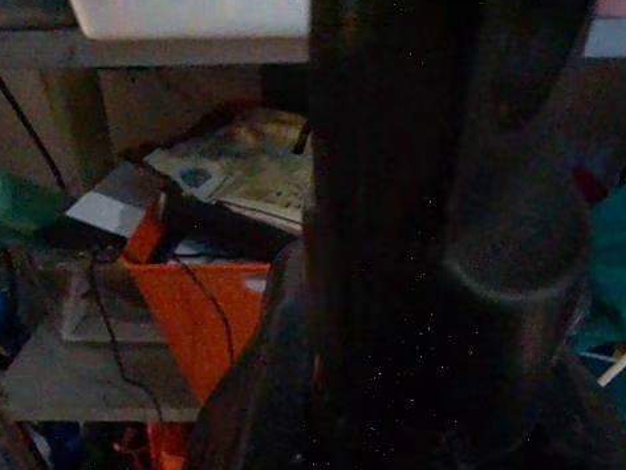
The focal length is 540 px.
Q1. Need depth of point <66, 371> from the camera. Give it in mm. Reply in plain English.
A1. Point <66, 371> is at a depth of 628 mm.

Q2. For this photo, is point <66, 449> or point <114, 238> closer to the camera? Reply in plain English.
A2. Looking at point <66, 449> and point <114, 238>, what sits nearer the lens is point <114, 238>.

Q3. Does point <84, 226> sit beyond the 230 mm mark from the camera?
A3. yes

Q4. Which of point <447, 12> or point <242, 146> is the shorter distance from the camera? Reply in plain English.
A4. Depth-wise, of point <447, 12> and point <242, 146>, the nearer is point <447, 12>.

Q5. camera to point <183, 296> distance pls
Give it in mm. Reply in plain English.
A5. The camera sees point <183, 296> at a depth of 424 mm.

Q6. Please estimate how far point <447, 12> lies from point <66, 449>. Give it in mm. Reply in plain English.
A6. distance from point <447, 12> to point <66, 449> is roughly 875 mm

